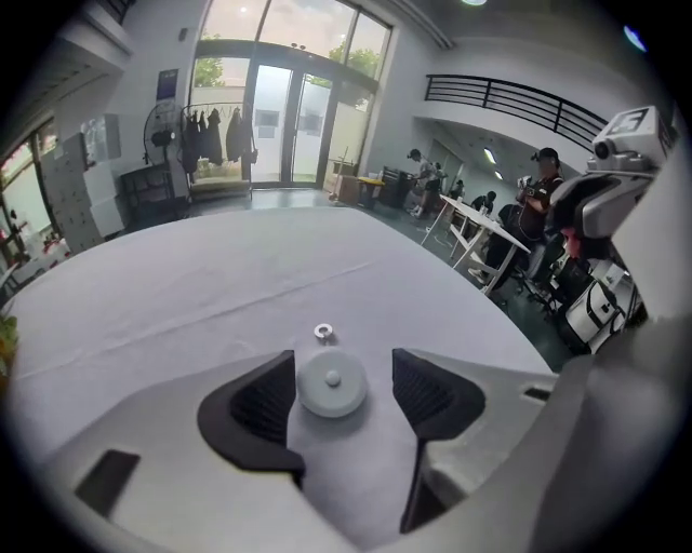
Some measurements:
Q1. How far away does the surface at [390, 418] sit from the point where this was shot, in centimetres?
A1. 9.7 cm

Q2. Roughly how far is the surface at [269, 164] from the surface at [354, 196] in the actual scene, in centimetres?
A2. 183.5 cm

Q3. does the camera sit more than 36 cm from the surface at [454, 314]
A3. No

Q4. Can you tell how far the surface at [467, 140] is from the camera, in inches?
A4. 142.5 in

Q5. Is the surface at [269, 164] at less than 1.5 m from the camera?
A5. No

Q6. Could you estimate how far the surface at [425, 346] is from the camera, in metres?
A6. 0.153 m

